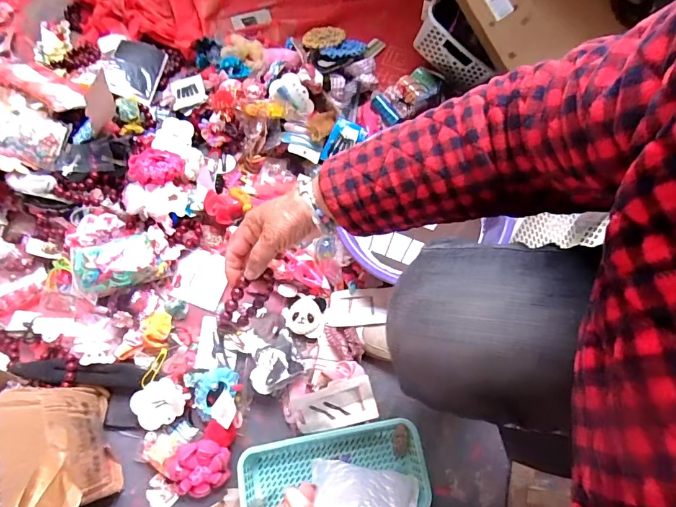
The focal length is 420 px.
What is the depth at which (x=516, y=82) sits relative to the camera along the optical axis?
1.085 ft

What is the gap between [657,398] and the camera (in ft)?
0.579

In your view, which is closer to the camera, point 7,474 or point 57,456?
point 7,474

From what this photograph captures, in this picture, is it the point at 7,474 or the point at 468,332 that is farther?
the point at 7,474

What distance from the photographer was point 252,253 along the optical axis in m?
0.432

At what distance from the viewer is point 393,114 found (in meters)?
0.849

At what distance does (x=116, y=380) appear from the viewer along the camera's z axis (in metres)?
0.666

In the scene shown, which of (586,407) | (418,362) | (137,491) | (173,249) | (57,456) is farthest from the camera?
(173,249)

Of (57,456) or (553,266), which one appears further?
(57,456)

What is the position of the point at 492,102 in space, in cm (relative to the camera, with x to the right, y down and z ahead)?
(12.4, -12.2, 33.9)

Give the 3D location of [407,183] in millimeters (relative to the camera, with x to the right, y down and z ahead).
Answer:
(62, -62, 376)

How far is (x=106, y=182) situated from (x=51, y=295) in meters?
0.220

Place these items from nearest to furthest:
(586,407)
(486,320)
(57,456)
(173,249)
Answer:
(586,407) → (486,320) → (57,456) → (173,249)

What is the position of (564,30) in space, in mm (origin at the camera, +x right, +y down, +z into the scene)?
(508, -501, 941)

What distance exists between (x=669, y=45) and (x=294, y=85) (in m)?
0.654

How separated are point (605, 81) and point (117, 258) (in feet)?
2.254

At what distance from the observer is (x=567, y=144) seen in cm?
26.9

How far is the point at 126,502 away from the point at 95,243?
40.9 centimetres

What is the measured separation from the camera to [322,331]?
0.702m

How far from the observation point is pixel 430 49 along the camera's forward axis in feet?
2.794

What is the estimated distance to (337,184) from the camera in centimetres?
40.5

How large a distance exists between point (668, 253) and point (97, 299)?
0.728 meters

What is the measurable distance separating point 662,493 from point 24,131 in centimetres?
95.5
